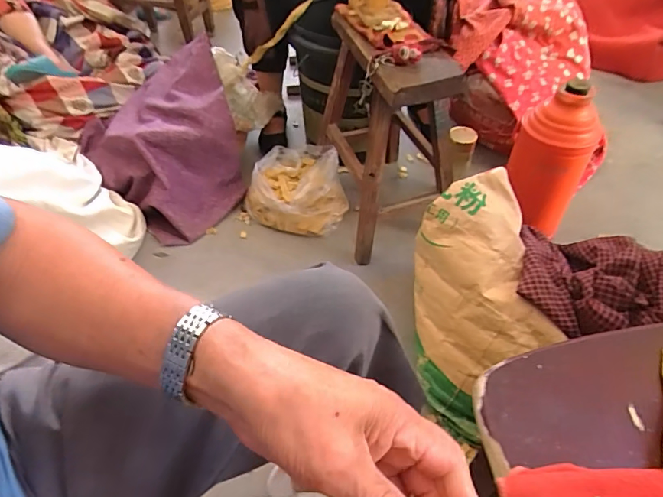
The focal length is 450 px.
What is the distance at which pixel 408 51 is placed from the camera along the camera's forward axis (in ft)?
2.686

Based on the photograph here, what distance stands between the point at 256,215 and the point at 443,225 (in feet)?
1.805

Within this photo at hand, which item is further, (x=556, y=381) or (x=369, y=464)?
(x=556, y=381)

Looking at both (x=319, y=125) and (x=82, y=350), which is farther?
(x=319, y=125)

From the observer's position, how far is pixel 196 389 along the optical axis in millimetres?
254

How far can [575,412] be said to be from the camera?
366 mm

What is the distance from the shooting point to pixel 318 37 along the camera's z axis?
3.481 ft

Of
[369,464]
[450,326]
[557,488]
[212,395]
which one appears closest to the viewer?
[369,464]

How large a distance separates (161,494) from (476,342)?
519mm

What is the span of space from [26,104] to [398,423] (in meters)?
1.561

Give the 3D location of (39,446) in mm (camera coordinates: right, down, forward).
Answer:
(-227, 154, 352)

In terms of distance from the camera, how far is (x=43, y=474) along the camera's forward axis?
346mm

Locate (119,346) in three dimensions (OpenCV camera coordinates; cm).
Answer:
(-12.5, 5.8, 26.7)

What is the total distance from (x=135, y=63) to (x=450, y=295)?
54.40 inches

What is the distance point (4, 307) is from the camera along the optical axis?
0.292m

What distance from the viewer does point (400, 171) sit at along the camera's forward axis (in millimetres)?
1308

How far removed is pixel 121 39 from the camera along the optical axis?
64.83 inches

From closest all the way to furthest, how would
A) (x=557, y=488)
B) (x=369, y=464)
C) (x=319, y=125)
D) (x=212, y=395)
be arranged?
(x=369, y=464) < (x=212, y=395) < (x=557, y=488) < (x=319, y=125)

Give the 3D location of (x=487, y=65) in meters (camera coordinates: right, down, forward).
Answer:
(0.412, -0.483, 1.191)

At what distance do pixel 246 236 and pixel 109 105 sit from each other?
28.24 inches

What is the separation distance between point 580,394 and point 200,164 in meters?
1.021

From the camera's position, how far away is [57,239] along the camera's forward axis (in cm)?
29.0

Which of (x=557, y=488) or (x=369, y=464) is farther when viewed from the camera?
(x=557, y=488)
